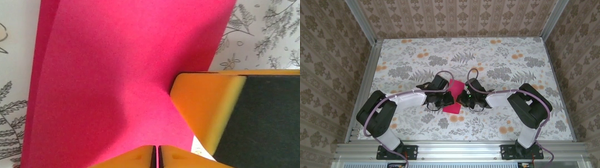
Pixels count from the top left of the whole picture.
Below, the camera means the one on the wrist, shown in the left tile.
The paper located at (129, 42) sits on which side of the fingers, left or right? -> left
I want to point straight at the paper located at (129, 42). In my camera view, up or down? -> up
